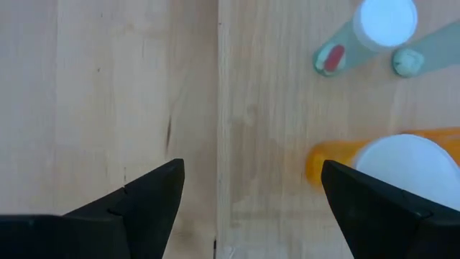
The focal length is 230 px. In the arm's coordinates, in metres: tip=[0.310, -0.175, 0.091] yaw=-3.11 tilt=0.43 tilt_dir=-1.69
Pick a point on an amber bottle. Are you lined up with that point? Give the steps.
Amber bottle: at (402, 162)
Where the gripper would land: (241, 165)
Error right in the image ≈ 0.059 m
Error up in the image ≈ 0.005 m
Image right, in the arm's axes = (cos(yaw), sin(yaw)) = (cos(-3.11), sin(-3.11)) = (-1.000, -0.032)
Image up, in the arm's axes = (-sin(yaw), cos(yaw)) = (0.032, -1.000)
Move = error right · image right + error up · image up = 0.059 · (-1.000, -0.032) + 0.005 · (0.032, -1.000) = (-0.059, -0.007) m
New position = tip + move = (0.310, -0.175) + (-0.059, -0.007) = (0.251, -0.182) m
Distance to move = √((-0.059)² + (-0.007)²) = 0.059 m
Lined up (within 0.02 m)? 0.059 ≥ 0.02, so no
